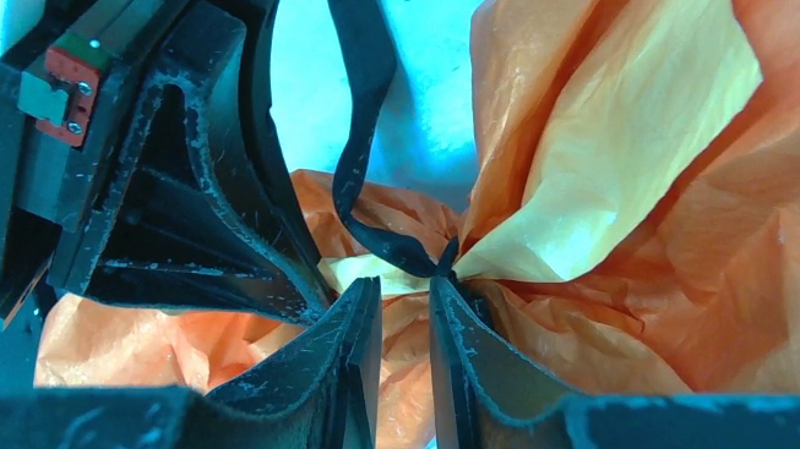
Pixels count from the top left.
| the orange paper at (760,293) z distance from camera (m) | 0.138 |
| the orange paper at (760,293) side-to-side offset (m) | 0.095 to the right |
